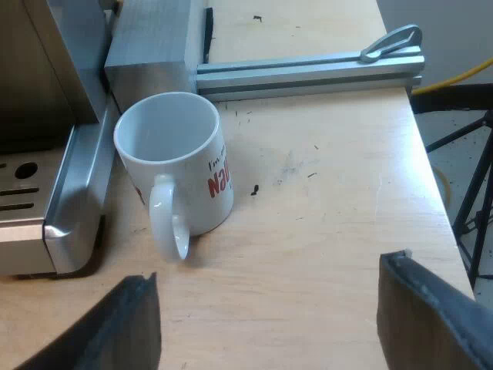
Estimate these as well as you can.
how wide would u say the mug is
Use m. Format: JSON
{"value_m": 0.076}
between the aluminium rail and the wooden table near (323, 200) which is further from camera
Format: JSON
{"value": "aluminium rail"}
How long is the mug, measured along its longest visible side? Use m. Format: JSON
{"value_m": 0.121}
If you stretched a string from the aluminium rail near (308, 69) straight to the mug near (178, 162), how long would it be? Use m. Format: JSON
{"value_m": 0.220}
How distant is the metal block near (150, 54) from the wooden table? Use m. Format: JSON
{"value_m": 0.215}
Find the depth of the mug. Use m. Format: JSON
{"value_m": 0.339}
